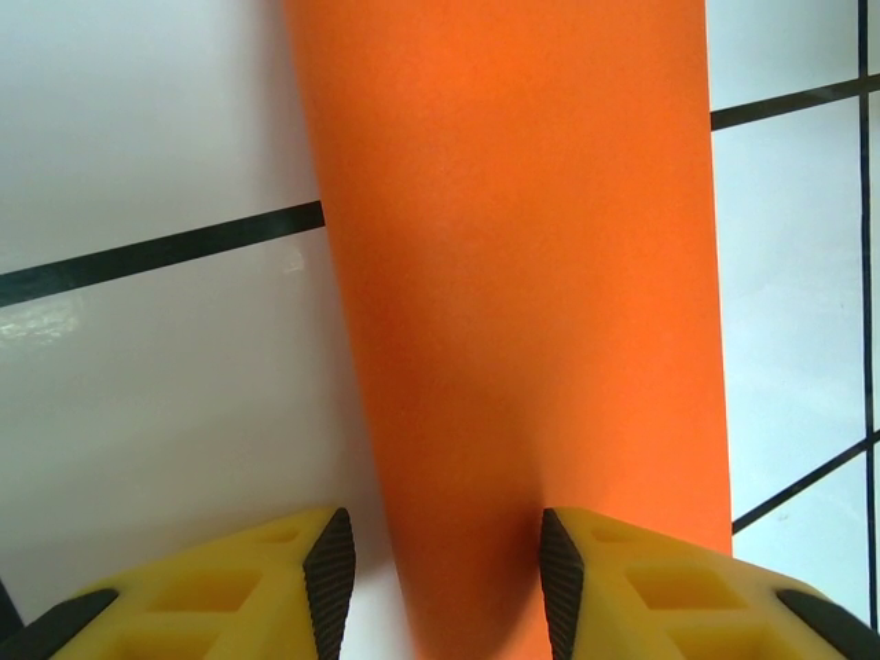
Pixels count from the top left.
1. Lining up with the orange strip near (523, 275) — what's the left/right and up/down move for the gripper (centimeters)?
1.3 centimeters to the right; 4.1 centimeters up
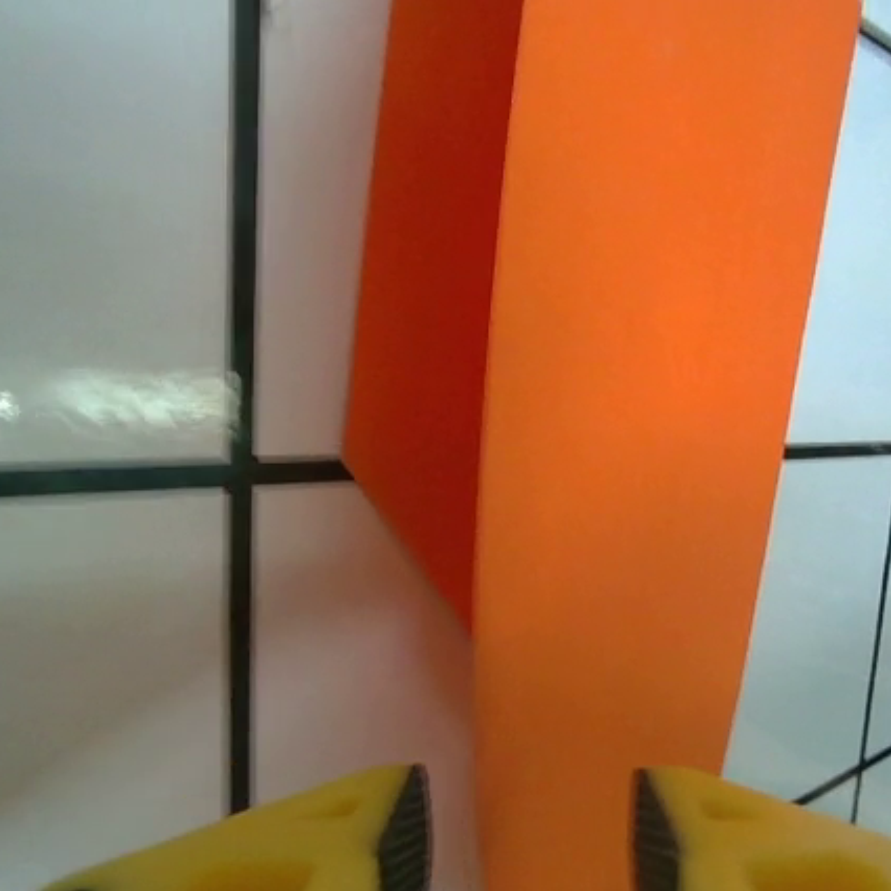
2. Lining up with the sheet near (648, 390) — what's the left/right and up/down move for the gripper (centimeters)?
2.1 centimeters to the right; 2.5 centimeters up
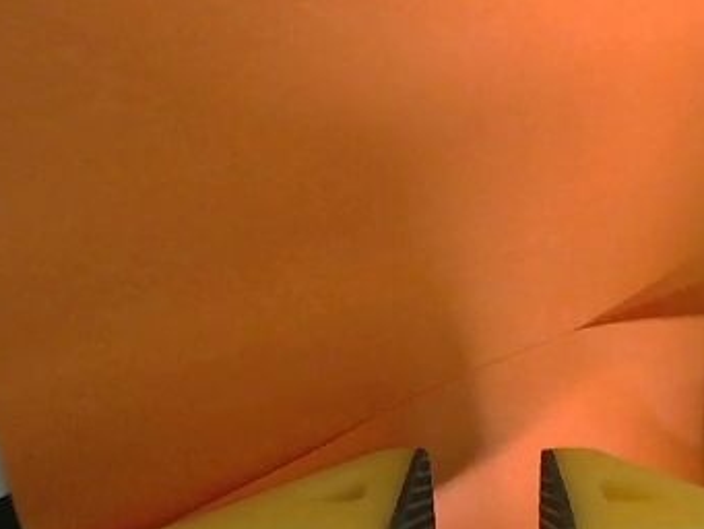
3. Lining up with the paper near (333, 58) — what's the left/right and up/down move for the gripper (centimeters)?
1.4 centimeters to the left; 4.9 centimeters up
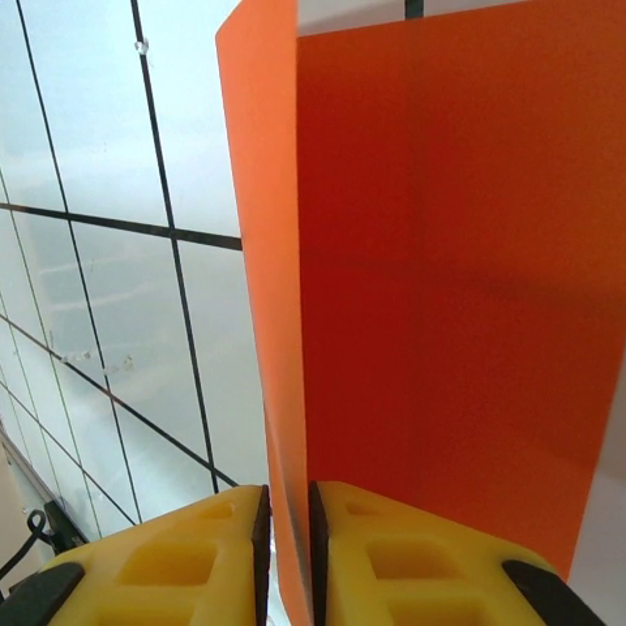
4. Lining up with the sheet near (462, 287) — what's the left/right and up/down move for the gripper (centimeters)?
3.4 centimeters to the right; 3.3 centimeters up
